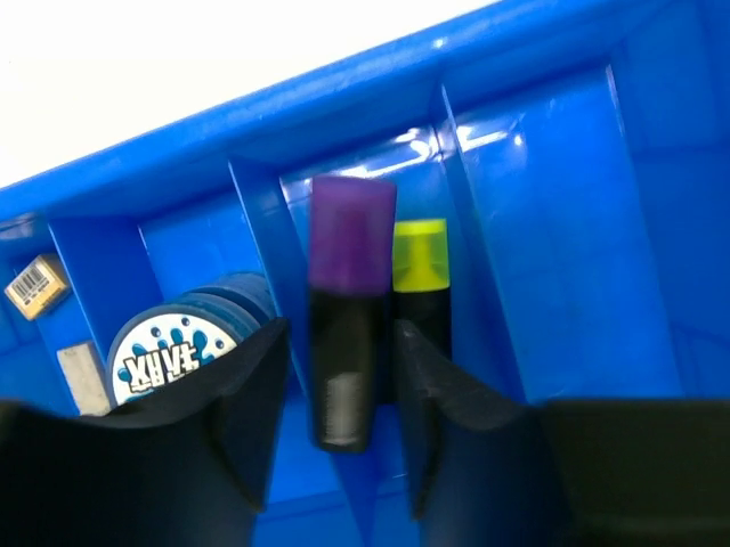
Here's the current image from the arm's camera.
Is the round blue-white roll located at x=165, y=342 to your left, gripper-wise?
A: Yes
B: No
A: Yes

How far to the side of the end effector does the purple highlighter located at x=354, y=210 lie?
right 0.5 cm

Determine the axial distance between the fingertips and the purple highlighter located at x=354, y=210.
A: 1.4 cm
B: 2.6 cm
A: 1.4 cm

